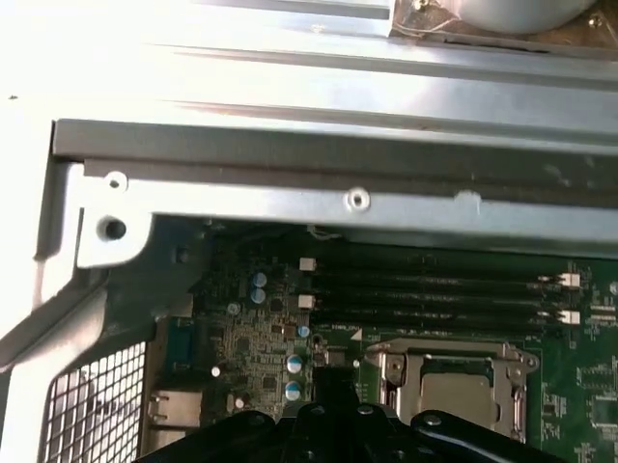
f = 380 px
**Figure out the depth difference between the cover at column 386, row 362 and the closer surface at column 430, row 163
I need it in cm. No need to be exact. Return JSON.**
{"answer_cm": 14}

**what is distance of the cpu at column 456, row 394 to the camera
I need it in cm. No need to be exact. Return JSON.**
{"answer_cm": 21}

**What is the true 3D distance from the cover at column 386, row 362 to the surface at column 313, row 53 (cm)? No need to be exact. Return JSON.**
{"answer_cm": 21}

